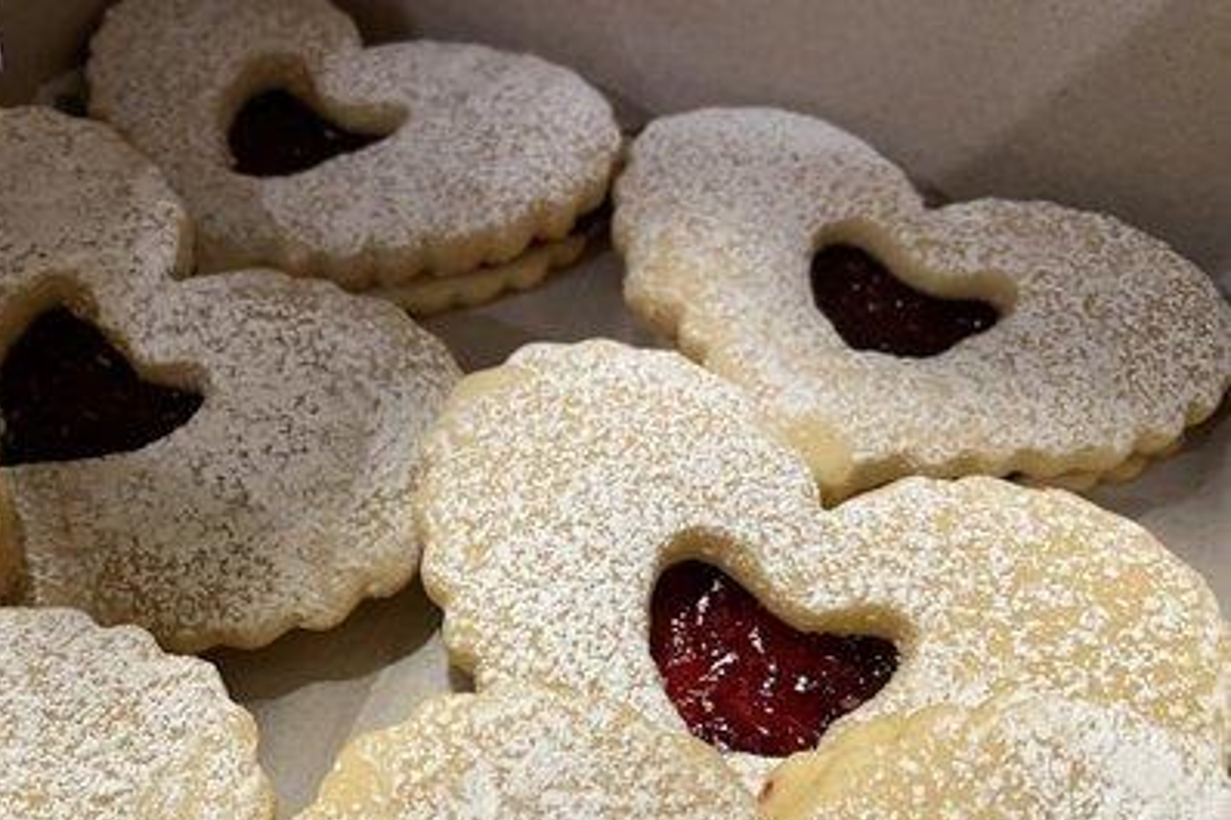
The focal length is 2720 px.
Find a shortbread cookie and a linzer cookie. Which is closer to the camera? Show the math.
Shortbread cookie: at (774, 577), depth ≈ 28.0 cm
Linzer cookie: at (134, 382), depth ≈ 30.8 cm
Comparison: 28.0 < 30.8
Closer to the camera: shortbread cookie
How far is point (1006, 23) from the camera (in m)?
0.32
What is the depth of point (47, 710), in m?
0.27
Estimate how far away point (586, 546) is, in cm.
28.2
